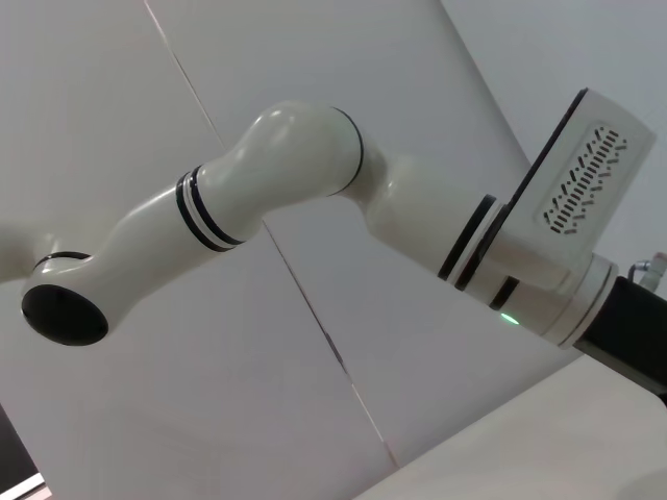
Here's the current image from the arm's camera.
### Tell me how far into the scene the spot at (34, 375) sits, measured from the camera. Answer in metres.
0.815m

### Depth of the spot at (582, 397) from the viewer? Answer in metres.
0.740m

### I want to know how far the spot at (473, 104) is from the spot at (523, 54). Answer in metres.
0.102m

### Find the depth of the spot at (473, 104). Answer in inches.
37.0in

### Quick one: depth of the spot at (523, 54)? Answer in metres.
0.869m

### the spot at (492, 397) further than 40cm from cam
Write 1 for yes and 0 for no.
1

